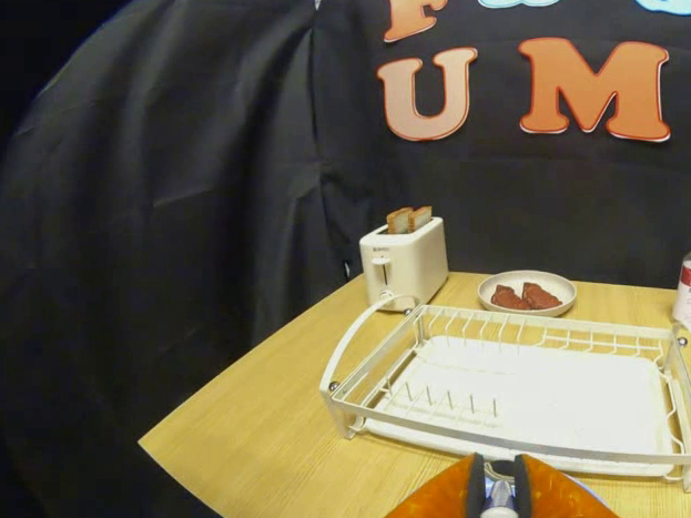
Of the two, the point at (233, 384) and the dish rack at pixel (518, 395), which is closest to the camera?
the dish rack at pixel (518, 395)
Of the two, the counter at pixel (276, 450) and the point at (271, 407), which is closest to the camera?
the counter at pixel (276, 450)
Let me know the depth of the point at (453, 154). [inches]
approx. 34.4 inches
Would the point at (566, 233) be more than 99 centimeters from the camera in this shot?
no
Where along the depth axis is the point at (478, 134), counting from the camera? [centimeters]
approx. 81.5 centimeters
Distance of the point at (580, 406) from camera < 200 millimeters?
no
